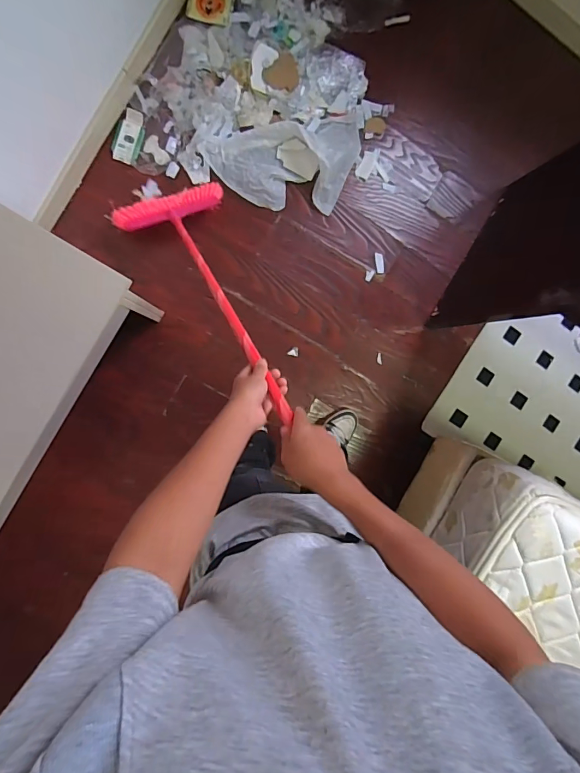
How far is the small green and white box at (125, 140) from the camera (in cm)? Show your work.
Edges: (136, 110), (121, 163)
Physical span ≈ 16.6 cm
Span in pixels = √((136 − 121)² + (163 − 110)²) = 55 px
Focal length ≈ 410 px
Distance from the camera = focal length × physical span / span in pixels = 410 × 16.6 / 55 = 123.7 cm
